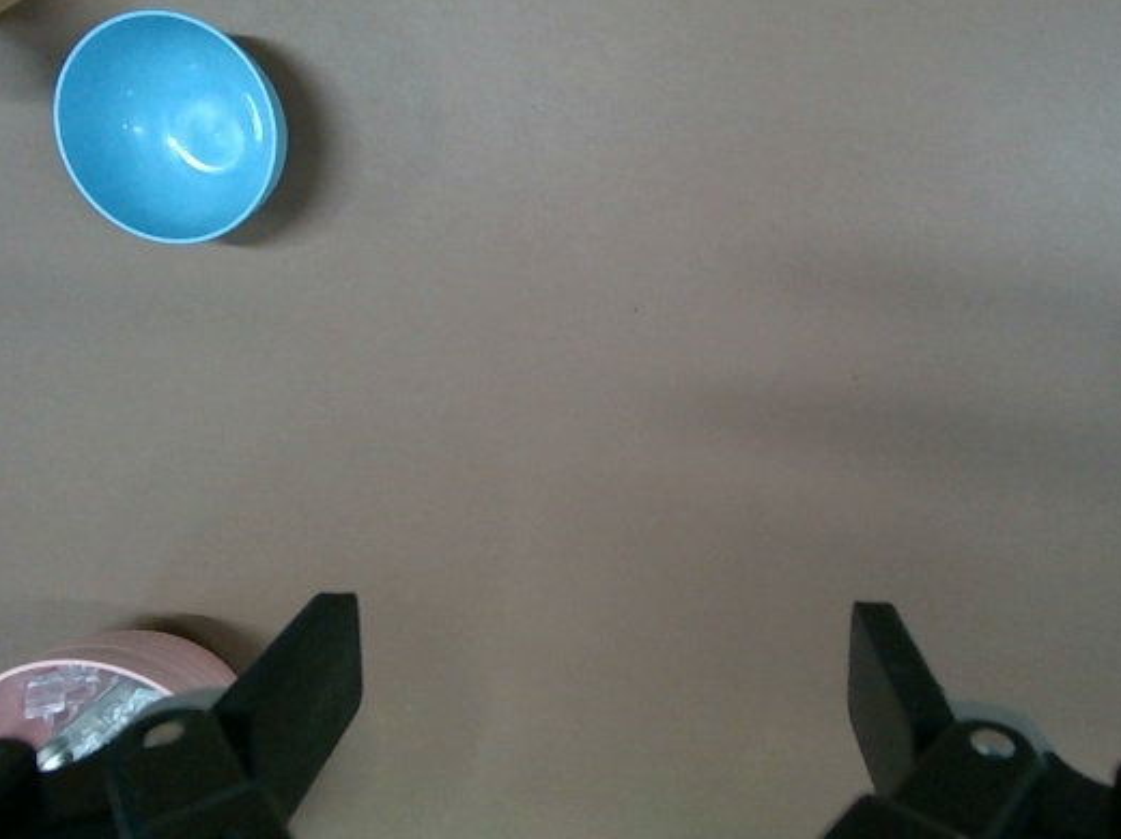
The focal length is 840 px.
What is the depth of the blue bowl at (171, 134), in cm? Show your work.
Real size ≈ 13.2 cm
Edges: (90, 202), (243, 50)
Apparent size = √((243 − 90)² + (202 − 50)²) = 216 px
Depth = focal length × real size / apparent size = 840 × 13.2 / 216 = 51.3 cm
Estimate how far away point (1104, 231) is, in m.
0.55
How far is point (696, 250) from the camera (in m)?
0.55
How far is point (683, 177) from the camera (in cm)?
54.3
